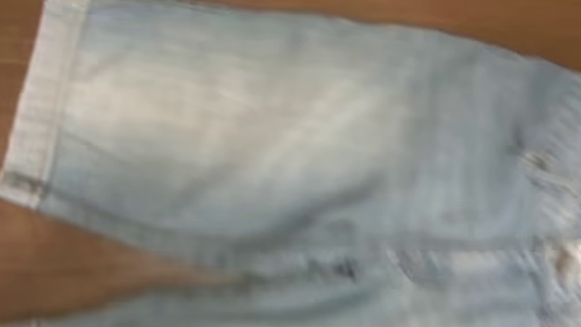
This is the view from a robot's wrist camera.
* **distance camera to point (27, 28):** 0.441 metres
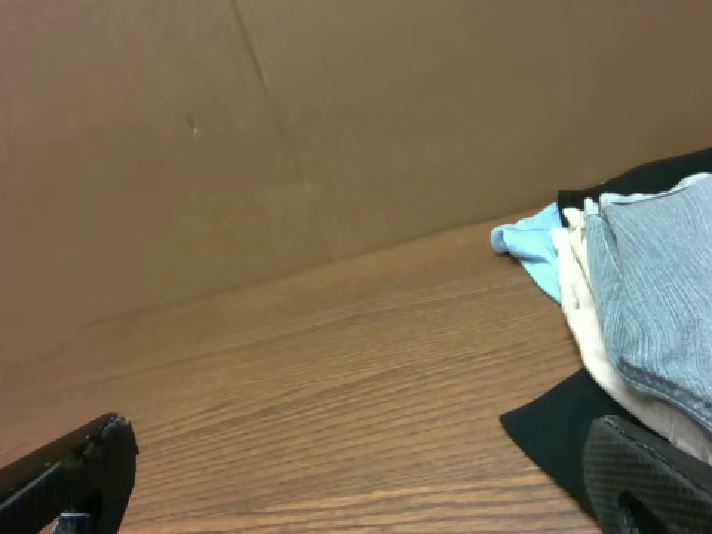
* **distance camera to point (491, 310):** 0.440 metres
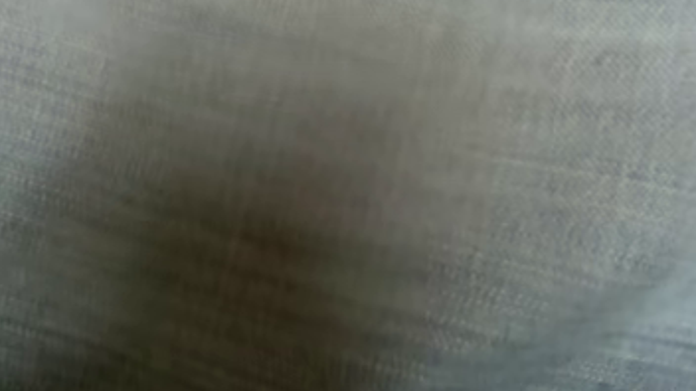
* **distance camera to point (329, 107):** 0.104 metres
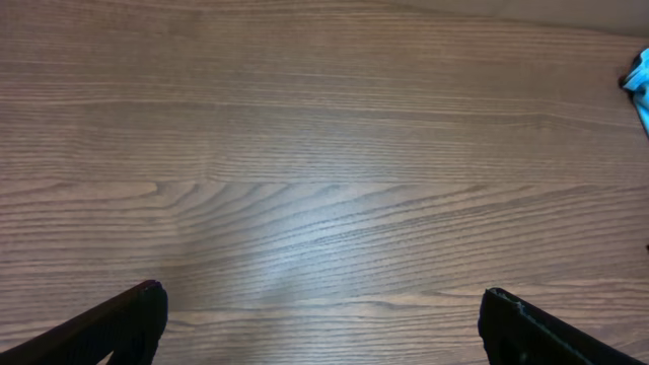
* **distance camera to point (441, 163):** 0.402 metres
